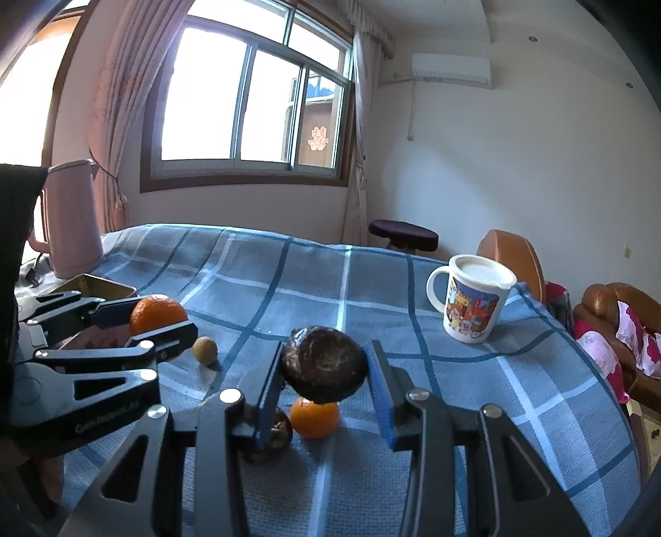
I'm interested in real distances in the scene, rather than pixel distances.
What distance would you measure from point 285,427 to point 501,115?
8.724ft

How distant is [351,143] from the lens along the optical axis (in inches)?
84.90

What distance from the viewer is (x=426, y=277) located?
38.4 cm

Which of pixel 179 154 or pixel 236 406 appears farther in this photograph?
pixel 179 154

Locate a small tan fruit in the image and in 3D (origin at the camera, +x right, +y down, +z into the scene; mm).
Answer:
(205, 350), at (-109, 64, 212)

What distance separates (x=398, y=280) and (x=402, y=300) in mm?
33

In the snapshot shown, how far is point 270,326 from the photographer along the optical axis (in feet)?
0.96

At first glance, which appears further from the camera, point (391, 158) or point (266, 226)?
point (391, 158)

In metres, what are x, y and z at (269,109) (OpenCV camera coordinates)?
(-0.373, -1.232, 1.463)

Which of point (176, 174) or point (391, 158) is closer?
point (176, 174)

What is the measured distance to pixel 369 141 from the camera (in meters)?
2.27

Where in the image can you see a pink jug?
[72,218]

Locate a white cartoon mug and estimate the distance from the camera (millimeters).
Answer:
(473, 303), 267 millimeters

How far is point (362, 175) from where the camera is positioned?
7.577 feet

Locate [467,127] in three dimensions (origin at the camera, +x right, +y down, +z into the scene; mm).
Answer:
(1337, -1432, 1732)

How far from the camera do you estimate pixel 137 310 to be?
137mm

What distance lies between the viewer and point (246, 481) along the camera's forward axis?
4.75 inches

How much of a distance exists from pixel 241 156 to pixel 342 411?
1664 mm

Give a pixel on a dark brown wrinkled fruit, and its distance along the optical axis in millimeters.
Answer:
(324, 364), 103 millimeters

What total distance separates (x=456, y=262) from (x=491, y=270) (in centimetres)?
5.7

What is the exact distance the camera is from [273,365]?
98 mm
